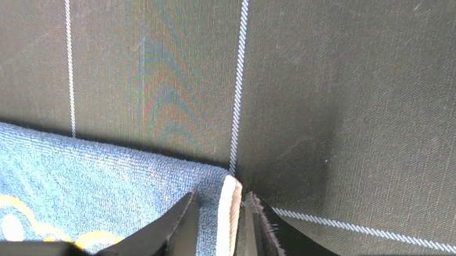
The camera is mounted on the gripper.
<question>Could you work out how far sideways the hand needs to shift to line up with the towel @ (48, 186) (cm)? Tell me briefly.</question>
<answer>About 11.7 centimetres to the left.</answer>
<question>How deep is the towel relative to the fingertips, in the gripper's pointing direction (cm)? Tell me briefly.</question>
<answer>About 3.5 centimetres, forward only.</answer>
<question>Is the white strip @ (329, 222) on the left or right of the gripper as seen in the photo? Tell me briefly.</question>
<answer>Hmm, right.</answer>
